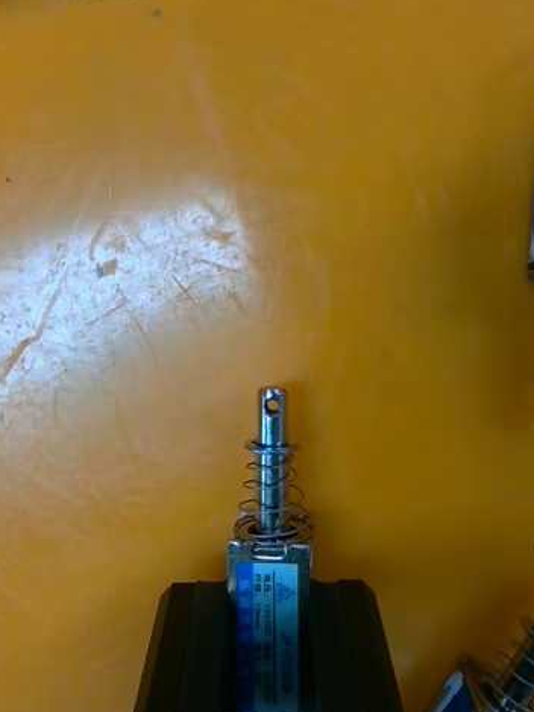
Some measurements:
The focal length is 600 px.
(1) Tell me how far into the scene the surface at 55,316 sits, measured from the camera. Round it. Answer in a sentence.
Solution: The surface at 55,316 sits 4 inches from the camera.
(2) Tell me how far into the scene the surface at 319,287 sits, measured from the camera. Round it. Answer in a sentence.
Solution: The surface at 319,287 sits 4 inches from the camera.
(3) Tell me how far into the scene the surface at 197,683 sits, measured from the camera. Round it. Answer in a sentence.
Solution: The surface at 197,683 sits 3 inches from the camera.
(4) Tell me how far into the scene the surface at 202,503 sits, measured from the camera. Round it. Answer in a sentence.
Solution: The surface at 202,503 sits 5 inches from the camera.
